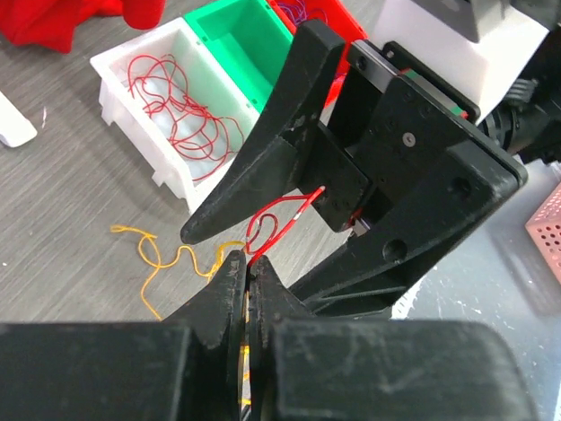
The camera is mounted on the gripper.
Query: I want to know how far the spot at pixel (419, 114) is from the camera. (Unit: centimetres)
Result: Around 14.9 centimetres.
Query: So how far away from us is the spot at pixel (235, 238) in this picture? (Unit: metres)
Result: Around 0.473 metres.
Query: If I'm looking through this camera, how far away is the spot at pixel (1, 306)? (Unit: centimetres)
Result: Around 33.9 centimetres.
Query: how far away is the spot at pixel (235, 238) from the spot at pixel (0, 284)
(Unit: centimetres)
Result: Around 24.8 centimetres.
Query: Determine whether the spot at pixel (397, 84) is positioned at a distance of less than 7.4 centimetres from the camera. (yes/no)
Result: No.
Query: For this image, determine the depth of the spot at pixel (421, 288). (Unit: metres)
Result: Around 0.594 metres.
